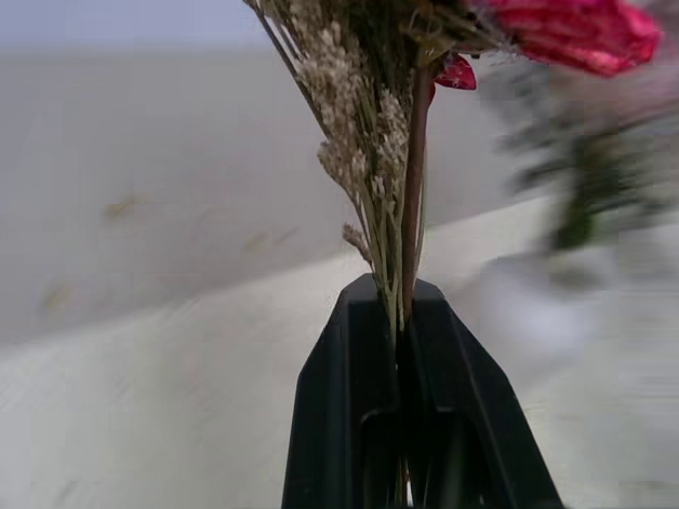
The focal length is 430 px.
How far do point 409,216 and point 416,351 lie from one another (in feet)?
0.078

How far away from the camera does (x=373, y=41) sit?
0.248 ft

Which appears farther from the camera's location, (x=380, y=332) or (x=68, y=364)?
(x=68, y=364)

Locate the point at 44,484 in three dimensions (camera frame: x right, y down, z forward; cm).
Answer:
(-16.5, 12.9, 23.6)

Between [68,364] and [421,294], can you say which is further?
[68,364]

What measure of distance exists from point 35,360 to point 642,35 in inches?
13.48

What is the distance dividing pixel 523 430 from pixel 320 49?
7.2cm

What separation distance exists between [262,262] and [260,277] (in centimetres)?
1.7

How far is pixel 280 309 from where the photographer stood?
34.5 centimetres

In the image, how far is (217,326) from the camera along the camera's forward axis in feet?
1.055

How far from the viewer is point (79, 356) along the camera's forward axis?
0.939ft

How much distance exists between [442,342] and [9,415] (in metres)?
0.296

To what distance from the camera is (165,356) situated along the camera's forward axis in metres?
0.298

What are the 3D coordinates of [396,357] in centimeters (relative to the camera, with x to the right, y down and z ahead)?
(1.0, 1.8, 7.4)

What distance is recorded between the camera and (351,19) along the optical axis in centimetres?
7.6

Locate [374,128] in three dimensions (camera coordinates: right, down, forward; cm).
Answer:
(0.6, -2.2, 7.6)

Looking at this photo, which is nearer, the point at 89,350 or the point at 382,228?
the point at 382,228

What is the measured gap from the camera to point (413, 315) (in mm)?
74

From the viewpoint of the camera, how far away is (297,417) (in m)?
0.062

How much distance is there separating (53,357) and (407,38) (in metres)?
0.309

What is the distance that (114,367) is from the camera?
286 millimetres
